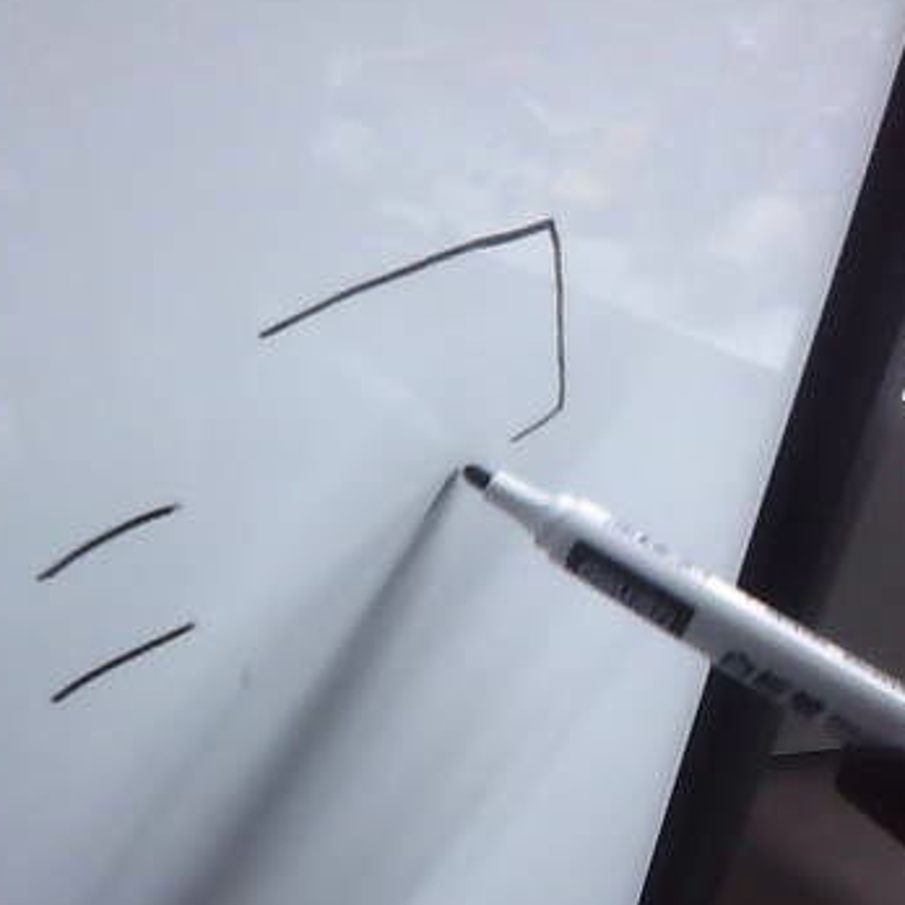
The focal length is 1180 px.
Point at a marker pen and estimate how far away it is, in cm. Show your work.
Location: (742, 635)
Edges: (718, 669), (756, 601)
Span in the image = √((756 - 718)² + (669 - 601)²) = 78 px
Actual span ≈ 1.5 cm
Distance from the camera = focal length × actual span / span in the image = 1180 × 1.5 / 78 = 22.7 cm
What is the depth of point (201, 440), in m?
0.211
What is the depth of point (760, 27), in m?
0.259
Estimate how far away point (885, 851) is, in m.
1.512
